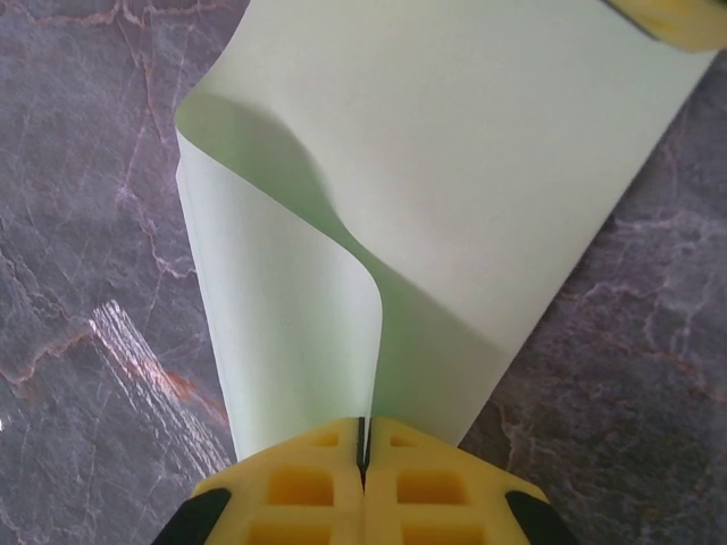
**Along the viewing direction, how far away is pixel (65, 300)?**
About 13.6 centimeters.

**Camera-to-pixel (694, 360) range?**
About 7.4 centimeters.

**Could you check which is nearer to the camera, pixel (30, 469) or pixel (151, 70)?**
Pixel (151, 70).

**So how far away from us is pixel (228, 189) in this picture?**
About 10.6 centimeters.

**Find the depth of pixel (165, 110).**
About 12.0 centimeters.

